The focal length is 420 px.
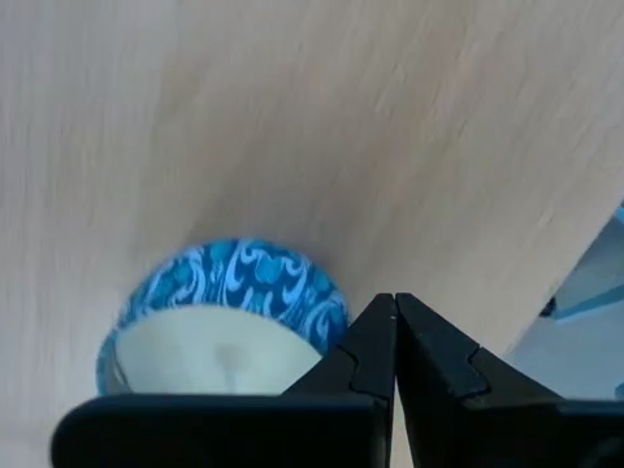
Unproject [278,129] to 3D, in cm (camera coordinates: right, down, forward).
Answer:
(-0.8, -2.6, 10.6)

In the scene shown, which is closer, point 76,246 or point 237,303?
point 237,303

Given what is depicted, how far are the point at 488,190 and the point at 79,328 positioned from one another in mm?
134

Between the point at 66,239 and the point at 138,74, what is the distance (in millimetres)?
55

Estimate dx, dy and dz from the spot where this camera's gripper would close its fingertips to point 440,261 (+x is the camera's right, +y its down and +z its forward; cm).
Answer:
(1.5, -1.2, 0.8)

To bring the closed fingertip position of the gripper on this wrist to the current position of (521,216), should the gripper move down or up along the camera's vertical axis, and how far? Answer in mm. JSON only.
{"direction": "up", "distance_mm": 25}

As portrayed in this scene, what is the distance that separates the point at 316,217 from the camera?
0.115 metres

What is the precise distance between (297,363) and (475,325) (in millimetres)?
59

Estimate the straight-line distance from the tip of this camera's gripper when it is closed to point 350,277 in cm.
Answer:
1.8

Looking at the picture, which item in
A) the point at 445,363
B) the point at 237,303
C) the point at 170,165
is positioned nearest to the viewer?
the point at 445,363

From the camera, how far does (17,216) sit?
0.127m

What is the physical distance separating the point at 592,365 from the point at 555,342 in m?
0.164

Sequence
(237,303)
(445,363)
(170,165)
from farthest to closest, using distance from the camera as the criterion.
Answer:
(170,165) → (237,303) → (445,363)

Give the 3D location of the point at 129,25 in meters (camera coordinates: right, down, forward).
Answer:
(-0.041, -0.048, 0.100)

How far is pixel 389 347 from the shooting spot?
73mm

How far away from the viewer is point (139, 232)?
12.4cm

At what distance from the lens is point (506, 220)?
107 mm

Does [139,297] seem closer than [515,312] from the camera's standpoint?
Yes

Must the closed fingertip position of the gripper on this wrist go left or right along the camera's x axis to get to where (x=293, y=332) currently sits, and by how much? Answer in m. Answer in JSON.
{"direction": "left", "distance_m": 0.025}

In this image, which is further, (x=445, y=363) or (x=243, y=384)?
(x=243, y=384)

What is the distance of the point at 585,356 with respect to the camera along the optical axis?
1.240 metres

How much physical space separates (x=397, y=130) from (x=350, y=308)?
55mm

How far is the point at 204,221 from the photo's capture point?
120mm

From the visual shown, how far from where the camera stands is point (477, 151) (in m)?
0.101

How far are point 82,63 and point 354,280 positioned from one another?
0.087 m

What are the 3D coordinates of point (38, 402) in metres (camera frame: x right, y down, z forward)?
(-0.100, 0.062, 0.162)

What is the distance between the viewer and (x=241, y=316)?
9.2 cm
